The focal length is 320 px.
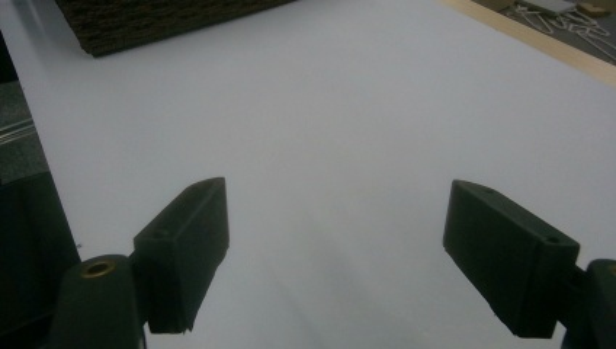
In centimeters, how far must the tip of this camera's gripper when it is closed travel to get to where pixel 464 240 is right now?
4.4

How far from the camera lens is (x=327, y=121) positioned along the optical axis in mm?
287

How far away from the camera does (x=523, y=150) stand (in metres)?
0.27

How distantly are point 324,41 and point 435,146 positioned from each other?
186 mm

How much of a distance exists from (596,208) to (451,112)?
13.4cm

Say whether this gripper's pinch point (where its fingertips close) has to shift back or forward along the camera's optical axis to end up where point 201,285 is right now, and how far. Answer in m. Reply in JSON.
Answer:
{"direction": "back", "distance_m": 0.036}

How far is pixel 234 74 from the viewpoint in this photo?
32.4 cm

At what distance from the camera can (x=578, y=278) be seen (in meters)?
0.07

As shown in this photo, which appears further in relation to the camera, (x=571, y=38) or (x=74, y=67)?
(x=571, y=38)

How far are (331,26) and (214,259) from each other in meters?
0.37

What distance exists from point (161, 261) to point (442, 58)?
37.4 centimetres

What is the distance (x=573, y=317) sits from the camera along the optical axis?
64mm

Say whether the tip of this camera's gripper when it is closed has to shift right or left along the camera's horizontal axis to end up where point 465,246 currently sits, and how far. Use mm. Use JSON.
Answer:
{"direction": "right", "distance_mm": 36}

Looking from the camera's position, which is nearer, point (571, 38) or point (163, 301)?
point (163, 301)

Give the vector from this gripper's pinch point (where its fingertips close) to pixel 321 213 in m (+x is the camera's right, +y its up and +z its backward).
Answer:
(0.002, -0.021, -0.117)

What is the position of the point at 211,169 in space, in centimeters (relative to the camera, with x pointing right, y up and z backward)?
(-7.6, 0.4, -24.9)

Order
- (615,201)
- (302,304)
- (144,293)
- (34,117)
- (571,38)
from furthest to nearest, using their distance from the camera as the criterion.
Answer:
(571,38)
(34,117)
(615,201)
(302,304)
(144,293)

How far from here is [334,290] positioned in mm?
196

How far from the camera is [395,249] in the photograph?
214mm

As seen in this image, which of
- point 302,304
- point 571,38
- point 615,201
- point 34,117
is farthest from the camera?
point 571,38

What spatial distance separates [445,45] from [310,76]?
0.574 ft

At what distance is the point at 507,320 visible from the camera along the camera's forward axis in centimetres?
7.4

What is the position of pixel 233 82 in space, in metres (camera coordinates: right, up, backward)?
(-0.074, 0.092, -0.316)

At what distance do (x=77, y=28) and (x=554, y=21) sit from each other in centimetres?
224.9

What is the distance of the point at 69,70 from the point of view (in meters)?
0.32

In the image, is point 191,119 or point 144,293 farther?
point 191,119

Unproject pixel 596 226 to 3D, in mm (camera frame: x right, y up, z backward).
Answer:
(212, -38, -230)
